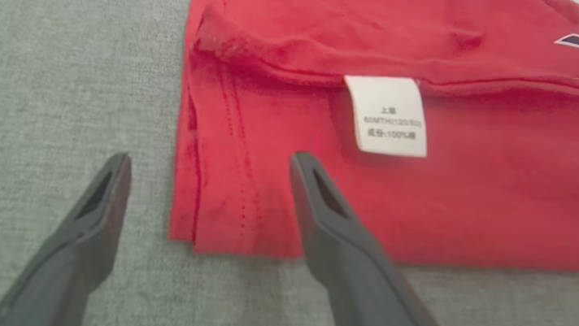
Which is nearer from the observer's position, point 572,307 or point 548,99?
point 572,307

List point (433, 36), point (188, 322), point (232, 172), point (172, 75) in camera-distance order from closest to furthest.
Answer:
point (188, 322) → point (232, 172) → point (172, 75) → point (433, 36)

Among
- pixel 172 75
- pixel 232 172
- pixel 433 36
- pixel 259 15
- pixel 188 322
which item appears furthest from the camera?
pixel 433 36

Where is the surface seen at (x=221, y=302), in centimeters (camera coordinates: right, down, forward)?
(-1.9, 4.0, 11.3)

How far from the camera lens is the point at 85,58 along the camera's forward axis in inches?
5.73

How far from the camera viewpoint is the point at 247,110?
0.151 meters

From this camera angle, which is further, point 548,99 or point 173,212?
point 548,99

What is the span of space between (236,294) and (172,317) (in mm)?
20

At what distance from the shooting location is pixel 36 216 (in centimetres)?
10.5

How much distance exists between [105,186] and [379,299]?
63 millimetres

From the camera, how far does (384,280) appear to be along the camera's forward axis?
76mm

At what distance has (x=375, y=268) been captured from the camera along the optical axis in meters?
0.079

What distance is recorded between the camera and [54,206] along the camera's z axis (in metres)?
0.108

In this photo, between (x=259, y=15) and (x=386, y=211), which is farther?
(x=259, y=15)

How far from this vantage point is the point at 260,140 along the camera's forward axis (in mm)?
145

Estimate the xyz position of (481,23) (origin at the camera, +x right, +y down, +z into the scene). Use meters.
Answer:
(0.109, -0.080, 0.250)

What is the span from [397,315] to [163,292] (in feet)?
0.215

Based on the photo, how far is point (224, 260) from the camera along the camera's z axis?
120 mm

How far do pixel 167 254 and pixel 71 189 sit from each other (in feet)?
0.121

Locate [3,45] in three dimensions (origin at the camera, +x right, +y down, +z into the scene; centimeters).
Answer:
(-11.2, -4.7, 13.6)

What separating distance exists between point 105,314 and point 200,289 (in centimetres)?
2.7

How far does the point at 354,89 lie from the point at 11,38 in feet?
0.447

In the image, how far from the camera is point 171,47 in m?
0.166
